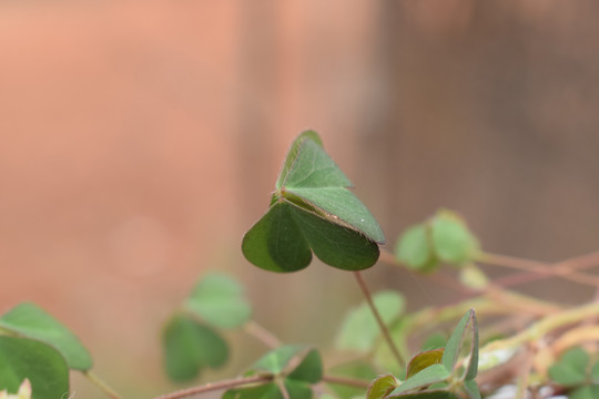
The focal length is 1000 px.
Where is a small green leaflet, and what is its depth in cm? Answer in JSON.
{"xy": [313, 216], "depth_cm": 10.7}
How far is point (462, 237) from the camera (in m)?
0.164
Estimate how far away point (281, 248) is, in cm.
11.0
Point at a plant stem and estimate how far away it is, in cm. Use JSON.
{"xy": [379, 319], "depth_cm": 12.4}
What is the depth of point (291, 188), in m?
0.106
